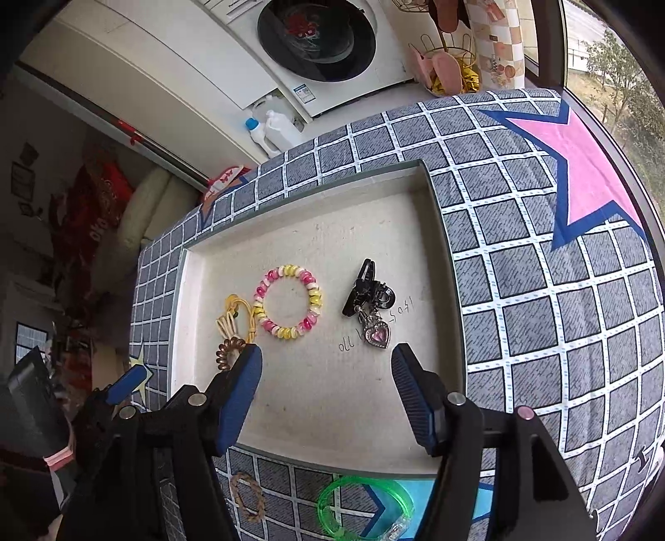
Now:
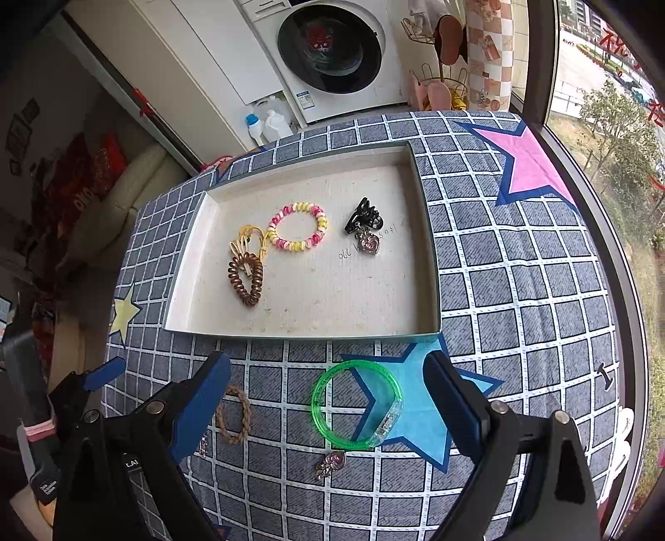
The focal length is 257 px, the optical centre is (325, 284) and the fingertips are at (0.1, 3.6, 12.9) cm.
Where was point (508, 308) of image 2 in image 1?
[554, 410]
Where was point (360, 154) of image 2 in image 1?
[355, 186]
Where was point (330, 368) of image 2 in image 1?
[337, 478]
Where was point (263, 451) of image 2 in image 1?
[280, 530]
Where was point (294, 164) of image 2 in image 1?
[274, 208]
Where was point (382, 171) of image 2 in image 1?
[391, 205]
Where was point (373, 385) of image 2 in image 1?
[382, 496]
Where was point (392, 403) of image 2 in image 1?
[401, 514]
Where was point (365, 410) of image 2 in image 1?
[374, 515]
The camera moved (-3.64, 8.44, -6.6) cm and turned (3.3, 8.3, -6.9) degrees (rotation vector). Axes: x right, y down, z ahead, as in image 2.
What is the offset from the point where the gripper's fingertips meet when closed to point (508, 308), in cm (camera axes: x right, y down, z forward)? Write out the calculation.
In image 1: (554, 410)
Lens distortion: too large to triangulate
Estimated depth ≈ 18.1 cm
Right of the camera ≈ 16.0 cm
Down from the camera ≈ 2.1 cm
From the fingertips = (right, down, depth) - fingertips = (16.0, 2.1, 18.1) - (0.1, 3.6, 12.9) = (15.9, -1.5, 5.2) cm
Would closing now pinch that exact spot? no
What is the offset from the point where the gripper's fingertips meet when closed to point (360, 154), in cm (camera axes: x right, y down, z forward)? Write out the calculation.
In image 1: (355, 186)
Lens distortion: too large to triangulate
Estimated depth ≈ 26.9 cm
Right of the camera ≈ 4.0 cm
Down from the camera ≈ -15.1 cm
From the fingertips = (right, down, depth) - fingertips = (4.0, -15.1, 26.9) - (0.1, 3.6, 12.9) = (3.9, -18.7, 14.0) cm
Would closing now pinch that exact spot? no
